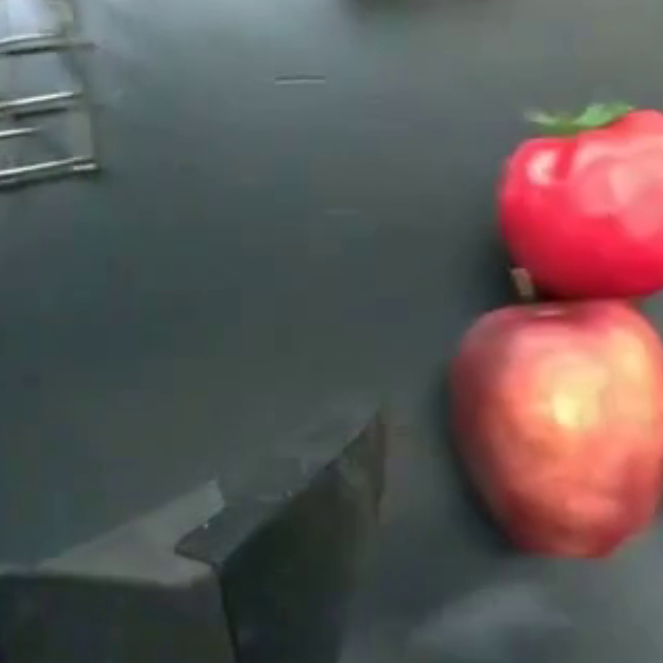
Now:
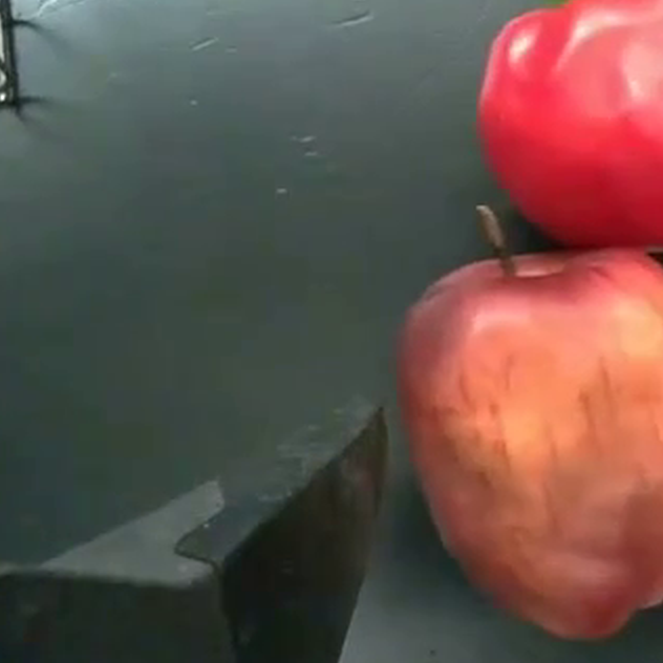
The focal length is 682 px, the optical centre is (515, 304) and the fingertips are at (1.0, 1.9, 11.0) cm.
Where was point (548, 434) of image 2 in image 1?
[578, 417]
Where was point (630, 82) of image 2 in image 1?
[616, 193]
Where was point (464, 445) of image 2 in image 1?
[519, 424]
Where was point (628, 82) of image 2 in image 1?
[615, 193]
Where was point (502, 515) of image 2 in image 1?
[548, 471]
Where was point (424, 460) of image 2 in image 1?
[490, 433]
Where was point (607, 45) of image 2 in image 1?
[601, 168]
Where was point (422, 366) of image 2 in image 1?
[489, 369]
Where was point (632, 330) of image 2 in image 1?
[628, 351]
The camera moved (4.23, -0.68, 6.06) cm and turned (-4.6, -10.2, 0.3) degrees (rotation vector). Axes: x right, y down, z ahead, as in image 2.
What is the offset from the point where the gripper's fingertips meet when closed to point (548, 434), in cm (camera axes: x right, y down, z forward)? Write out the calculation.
Match in image 1: (578, 417)
Lens distortion: small
With the camera's turn undone = (578, 417) rotated by (4.6, 10.2, -0.3) degrees = (703, 363)
Disparity in x = 703 - 548 = 155 px
Pixels from centre = 703 - 515 = 188 px
Depth = (focal length * move right - pixels from centre * move ahead) / disparity = (682 * 4.23 - 188 * 6.06) / 155 = (2884.86 - 1139.28) / 155 = 1745.58 / 155 = 11.3 cm
Right of the camera = (x - centre x) * depth / focal length = (548 - 515) * 11.3 / 682 = 0.5 cm
Down from the camera = (y - centre y) * depth / focal length = (434 - 304) * 11.3 / 682 = 2.2 cm
From the fingertips = (right, down, depth) - fingertips = (0.5, 2.2, 11.3) - (1.0, 1.9, 11.0) = (-0.5, 0.3, 0.3) cm
Between the fingers? yes
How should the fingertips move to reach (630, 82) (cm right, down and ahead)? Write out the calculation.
Match in image 1: (616, 193)
Lens distortion: small
With the camera's turn undone = (616, 193) rotated by (4.6, 10.2, -0.3) degrees = (747, 129)
Disparity in x = 747 - 630 = 117 px
Pixels from centre = 747 - 515 = 232 px
Depth = (focal length * move right - pixels from centre * move ahead) / disparity = (682 * 4.23 - 232 * 6.06) / 117 = (2884.86 - 1405.92) / 117 = 1478.94 / 117 = 12.6 cm
Right of the camera = (x - centre x) * depth / focal length = (630 - 515) * 12.6 / 682 = 2.1 cm
Down from the camera = (y - centre y) * depth / focal length = (82 - 304) * 12.6 / 682 = -4.1 cm
From the fingertips = (right, down, depth) - fingertips = (2.1, -4.1, 12.6) - (1.0, 1.9, 11.0) = (1.1, -6.0, 1.6) cm
Between the fingers? no
